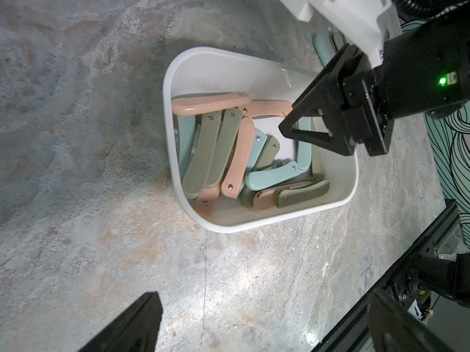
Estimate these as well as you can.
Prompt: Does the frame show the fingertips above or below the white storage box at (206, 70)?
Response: Below.

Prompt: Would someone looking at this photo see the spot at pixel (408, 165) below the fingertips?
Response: Nope.

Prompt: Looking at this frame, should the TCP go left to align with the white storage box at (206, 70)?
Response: Yep.

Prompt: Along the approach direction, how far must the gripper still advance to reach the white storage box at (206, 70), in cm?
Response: 18.1 centimetres.

